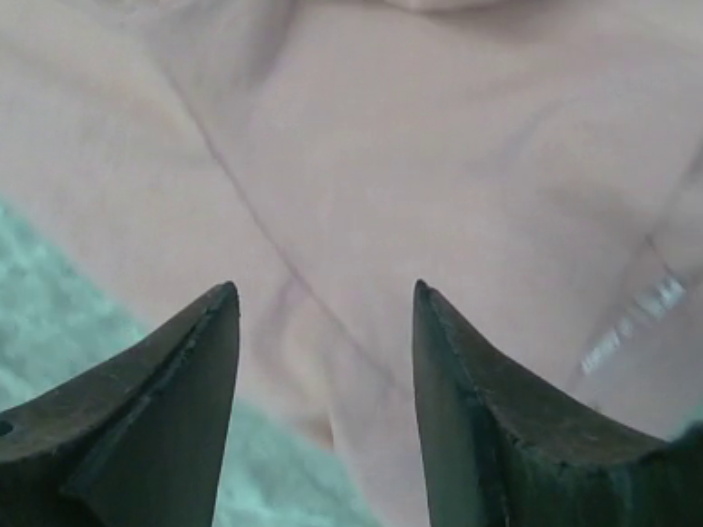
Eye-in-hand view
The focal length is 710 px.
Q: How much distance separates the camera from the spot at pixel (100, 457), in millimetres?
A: About 71 mm.
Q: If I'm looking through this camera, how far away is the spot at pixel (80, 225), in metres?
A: About 0.295 m.
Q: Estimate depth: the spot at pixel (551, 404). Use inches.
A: About 3.4 in.
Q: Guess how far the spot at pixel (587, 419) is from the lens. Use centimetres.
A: About 8.1 cm.
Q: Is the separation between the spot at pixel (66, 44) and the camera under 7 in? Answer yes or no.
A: No.
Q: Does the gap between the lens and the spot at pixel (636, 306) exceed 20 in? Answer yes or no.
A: No.
